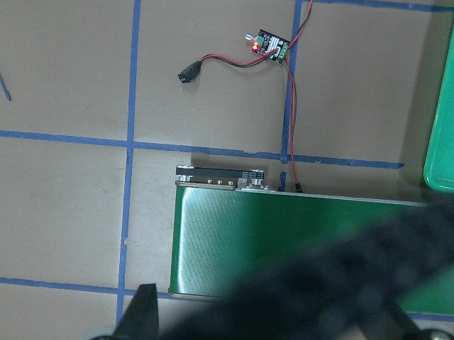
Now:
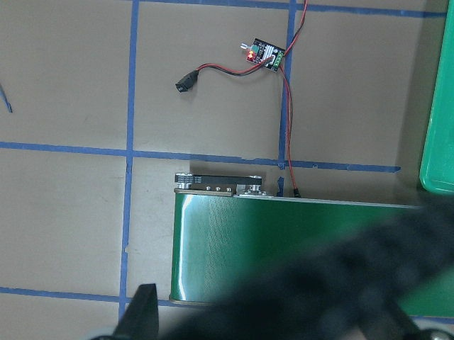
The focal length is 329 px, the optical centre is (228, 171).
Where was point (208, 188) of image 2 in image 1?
[209, 181]
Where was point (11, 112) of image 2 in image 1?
[10, 100]
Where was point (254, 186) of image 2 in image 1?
[256, 180]
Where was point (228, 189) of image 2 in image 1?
[230, 182]
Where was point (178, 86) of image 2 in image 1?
[180, 76]
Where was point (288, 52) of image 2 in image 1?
[293, 44]
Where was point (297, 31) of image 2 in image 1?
[303, 23]
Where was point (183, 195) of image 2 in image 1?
[184, 187]
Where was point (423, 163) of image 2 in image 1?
[427, 161]
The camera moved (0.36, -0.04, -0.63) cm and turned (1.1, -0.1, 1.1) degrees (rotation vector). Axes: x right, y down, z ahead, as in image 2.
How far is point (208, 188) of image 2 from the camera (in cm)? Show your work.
Same point in image 1: (209, 181)
Lens distortion: small
With the camera's turn undone = (209, 181) rotated by (-1.1, 0.1, -1.1) degrees = (210, 188)
Shift in x = 210 - 208 = 2 px, too small to triangulate
Depth ≈ 45.4 cm
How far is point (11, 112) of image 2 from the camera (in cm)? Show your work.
Same point in image 1: (10, 100)
Lens distortion: small
With the camera's turn undone = (10, 100) rotated by (-1.1, 0.1, -1.1) degrees = (10, 111)
Shift in x = 10 - 11 = -1 px, too small to triangulate
Depth ≈ 51.8 cm
